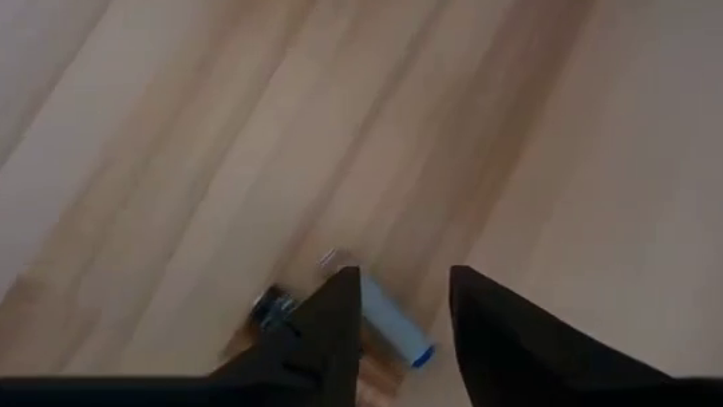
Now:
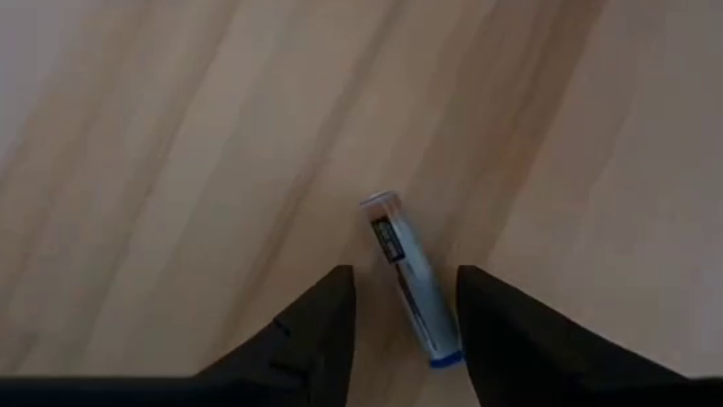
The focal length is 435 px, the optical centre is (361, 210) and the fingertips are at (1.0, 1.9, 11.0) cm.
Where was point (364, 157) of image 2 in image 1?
[358, 204]
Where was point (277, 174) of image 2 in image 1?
[292, 212]
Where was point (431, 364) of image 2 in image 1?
[411, 364]
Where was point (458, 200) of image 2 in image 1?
[430, 241]
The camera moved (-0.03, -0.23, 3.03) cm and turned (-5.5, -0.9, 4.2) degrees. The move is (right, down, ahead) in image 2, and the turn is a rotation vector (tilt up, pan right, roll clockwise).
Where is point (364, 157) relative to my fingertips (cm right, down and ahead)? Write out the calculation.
Match in image 1: (358, 204)
Lens distortion: small
Without the rotation = (358, 204) rotated by (5.5, 0.9, -4.2) degrees = (363, 162)
Disparity in y = 162 - 157 = 5 px, too small to triangulate
Estimated depth ~ 10.3 cm
Right of the camera = (x - centre x) * depth / focal length = (364 - 361) * 10.3 / 435 = 0.1 cm
Down from the camera = (y - centre y) * depth / focal length = (157 - 210) * 10.3 / 435 = -1.3 cm
From the fingertips = (right, down, depth) - fingertips = (0.1, -1.3, 10.3) - (1.0, 1.9, 11.0) = (-0.9, -3.2, -0.7) cm
Between the fingers? no
